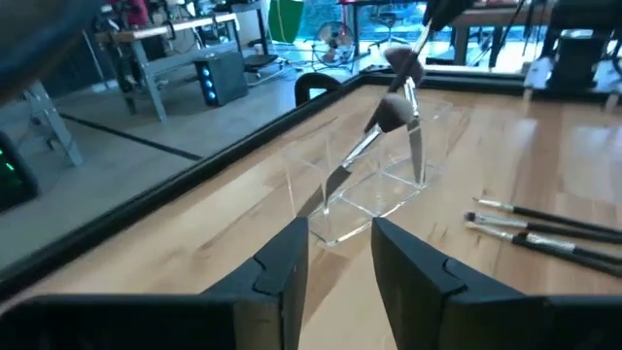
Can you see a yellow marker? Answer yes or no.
no

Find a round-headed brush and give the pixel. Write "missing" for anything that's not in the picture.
(394, 113)

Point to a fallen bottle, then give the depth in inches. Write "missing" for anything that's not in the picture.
missing

